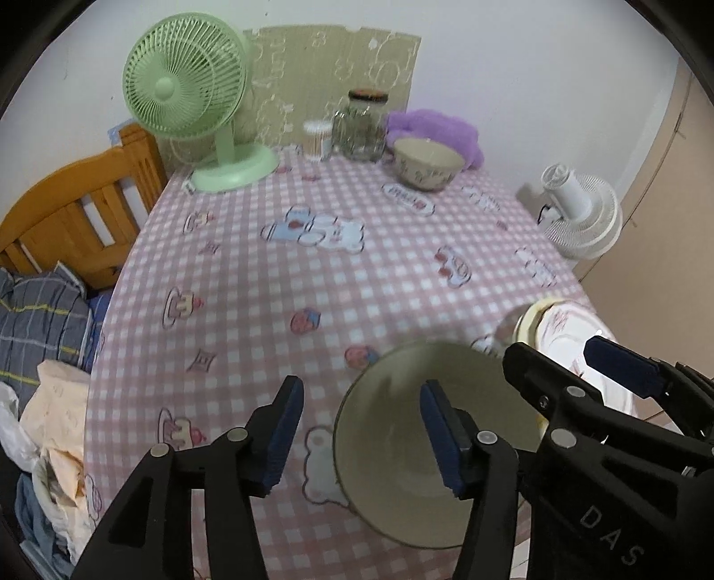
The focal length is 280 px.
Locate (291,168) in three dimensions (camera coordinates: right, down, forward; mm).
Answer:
(-123, -257, 436)

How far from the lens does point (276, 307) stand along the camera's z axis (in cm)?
27.3

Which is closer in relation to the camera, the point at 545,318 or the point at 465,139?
the point at 545,318

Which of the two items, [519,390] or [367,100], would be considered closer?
[519,390]

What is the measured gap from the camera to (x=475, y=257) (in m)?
0.349

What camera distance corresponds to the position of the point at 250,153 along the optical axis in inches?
16.95

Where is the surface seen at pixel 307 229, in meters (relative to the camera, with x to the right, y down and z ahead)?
(-0.068, -0.107, 0.343)

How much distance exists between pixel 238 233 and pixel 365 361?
0.238 meters

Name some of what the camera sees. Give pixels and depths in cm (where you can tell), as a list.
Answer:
- swab pot [317, 140]: 42.1 cm
- purple plush [441, 130]: 44.6 cm
- grey-green bowl [401, 446]
- floral cream bowl [425, 162]
- glass jar [361, 125]
- green fan [187, 89]

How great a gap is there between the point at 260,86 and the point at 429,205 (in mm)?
409

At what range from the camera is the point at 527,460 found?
0.201 ft

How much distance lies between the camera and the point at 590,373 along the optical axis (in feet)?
0.763

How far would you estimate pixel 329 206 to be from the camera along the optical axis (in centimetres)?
37.7

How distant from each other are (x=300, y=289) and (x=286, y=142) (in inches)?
16.22

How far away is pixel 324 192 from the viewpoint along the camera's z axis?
39.8cm

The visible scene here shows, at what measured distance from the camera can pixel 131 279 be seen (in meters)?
0.271

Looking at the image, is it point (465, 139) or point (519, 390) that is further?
point (465, 139)

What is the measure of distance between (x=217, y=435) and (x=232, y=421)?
1.9 centimetres
